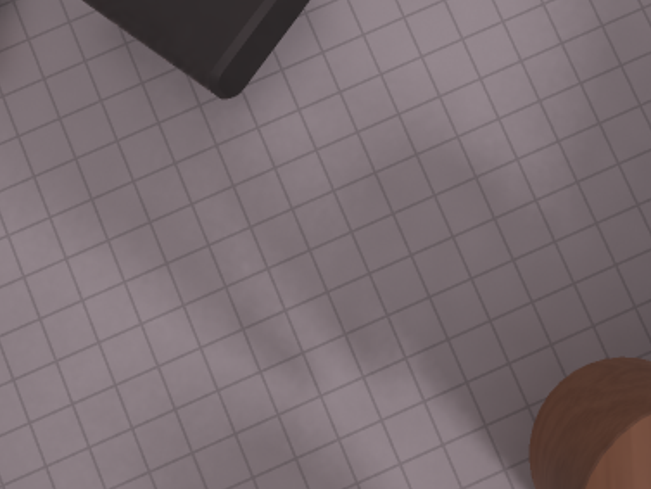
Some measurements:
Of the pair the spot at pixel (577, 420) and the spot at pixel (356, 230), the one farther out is the spot at pixel (356, 230).
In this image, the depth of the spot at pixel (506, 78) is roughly one hundred thirty-four millimetres.
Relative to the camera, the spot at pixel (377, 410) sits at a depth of one hundred thirty-six millimetres.
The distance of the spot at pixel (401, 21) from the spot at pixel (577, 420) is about one hundred nine millimetres.
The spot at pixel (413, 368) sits one hundred thirty-four millimetres from the camera.
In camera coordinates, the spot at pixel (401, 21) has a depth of one hundred forty-two millimetres.
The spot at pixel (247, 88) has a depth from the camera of one hundred fifty millimetres.
